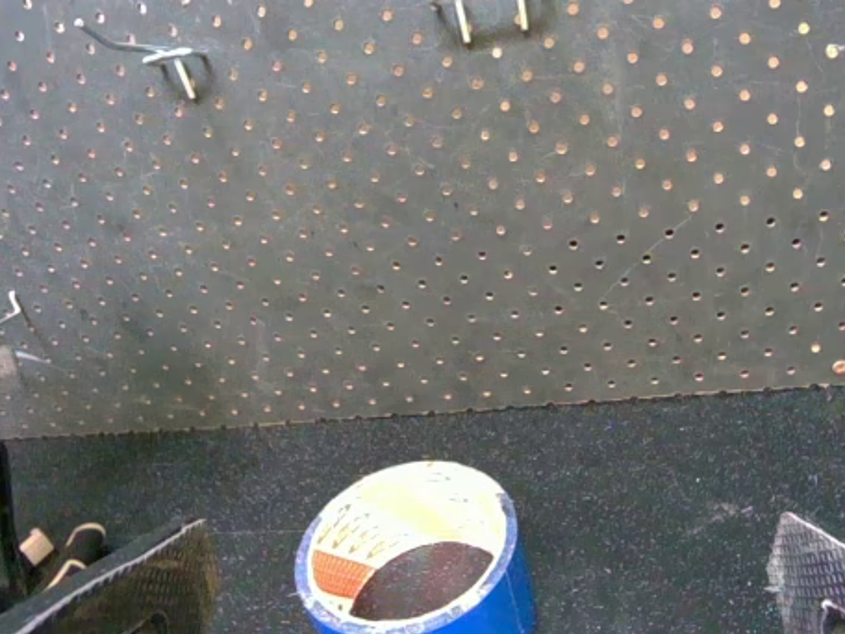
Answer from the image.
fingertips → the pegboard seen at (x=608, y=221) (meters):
0.250
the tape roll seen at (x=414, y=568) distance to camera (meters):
0.289
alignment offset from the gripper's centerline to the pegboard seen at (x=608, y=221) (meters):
0.057 right / 0.024 down
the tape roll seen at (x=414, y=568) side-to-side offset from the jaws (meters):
0.040 left
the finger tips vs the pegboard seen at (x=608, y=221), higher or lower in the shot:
lower
